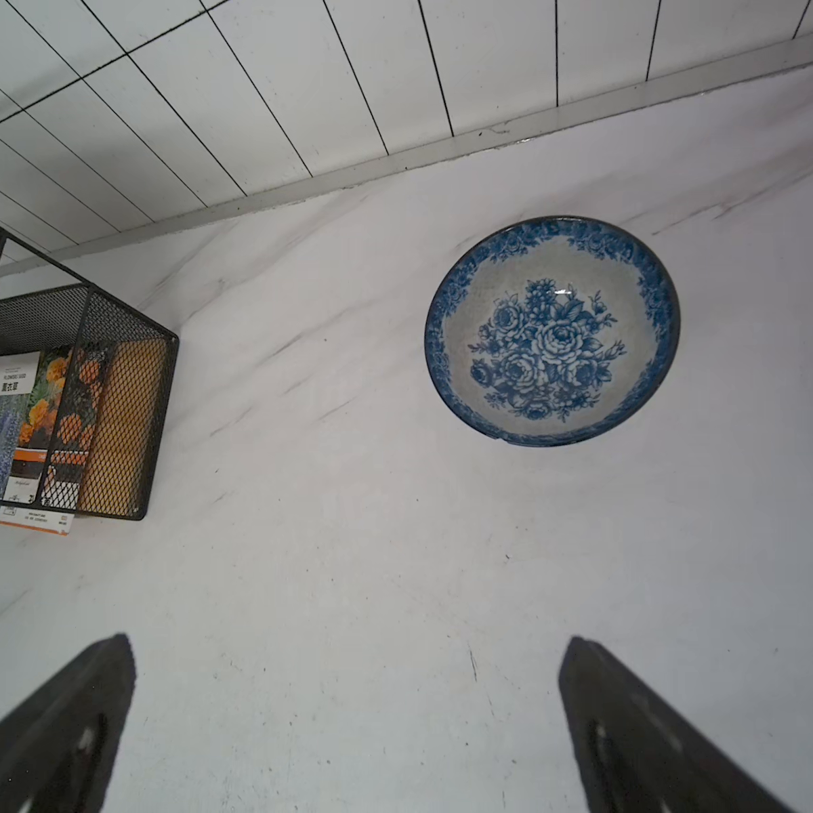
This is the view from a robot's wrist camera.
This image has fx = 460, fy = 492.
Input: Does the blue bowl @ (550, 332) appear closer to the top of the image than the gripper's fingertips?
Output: Yes.
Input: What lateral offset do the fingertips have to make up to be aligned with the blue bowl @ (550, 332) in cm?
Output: 12.0 right
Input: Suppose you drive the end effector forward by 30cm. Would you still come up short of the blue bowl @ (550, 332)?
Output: No.
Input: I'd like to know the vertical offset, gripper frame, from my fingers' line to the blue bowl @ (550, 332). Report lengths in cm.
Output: 0.2 up
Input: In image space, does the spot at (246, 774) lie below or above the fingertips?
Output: Below.
